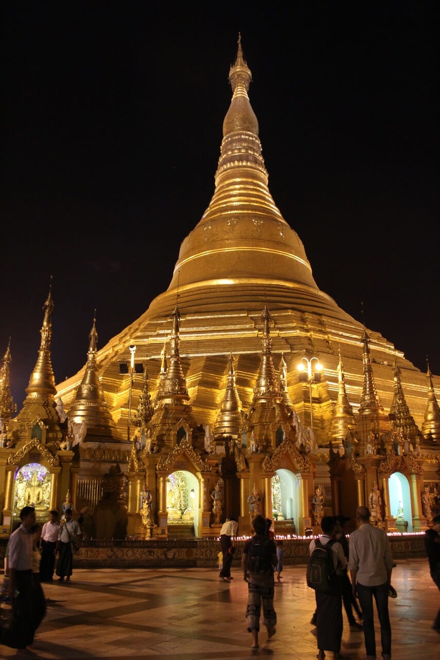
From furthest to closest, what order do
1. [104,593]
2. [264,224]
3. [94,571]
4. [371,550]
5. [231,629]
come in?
[264,224] → [94,571] → [104,593] → [231,629] → [371,550]

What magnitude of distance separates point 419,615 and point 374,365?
91.4 ft

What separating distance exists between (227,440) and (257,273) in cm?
1991

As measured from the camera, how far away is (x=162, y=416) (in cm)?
1988

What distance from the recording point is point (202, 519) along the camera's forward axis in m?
18.2

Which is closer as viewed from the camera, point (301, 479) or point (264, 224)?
point (301, 479)

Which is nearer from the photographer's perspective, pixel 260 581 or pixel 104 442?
pixel 260 581

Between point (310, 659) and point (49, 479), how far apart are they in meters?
13.9

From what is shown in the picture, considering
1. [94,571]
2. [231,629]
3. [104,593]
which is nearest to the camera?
[231,629]

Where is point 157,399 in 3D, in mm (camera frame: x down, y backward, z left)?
(2415, -21297, 2182)

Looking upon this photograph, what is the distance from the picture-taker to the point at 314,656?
20.2ft

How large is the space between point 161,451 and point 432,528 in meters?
11.6

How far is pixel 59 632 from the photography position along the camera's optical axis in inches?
286

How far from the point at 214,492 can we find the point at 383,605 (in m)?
13.0

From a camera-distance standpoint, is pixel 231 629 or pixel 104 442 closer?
pixel 231 629

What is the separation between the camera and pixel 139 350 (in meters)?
34.0

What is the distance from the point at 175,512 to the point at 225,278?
22476 mm

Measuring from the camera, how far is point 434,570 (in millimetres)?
7559

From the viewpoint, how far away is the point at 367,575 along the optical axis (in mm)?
6004

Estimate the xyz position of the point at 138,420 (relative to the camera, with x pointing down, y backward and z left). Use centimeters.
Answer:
(361, -2439, 324)

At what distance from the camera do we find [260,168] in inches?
1897

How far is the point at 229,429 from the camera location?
25.3m

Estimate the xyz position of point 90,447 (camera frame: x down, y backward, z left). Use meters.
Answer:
(4.56, -23.80, 5.03)
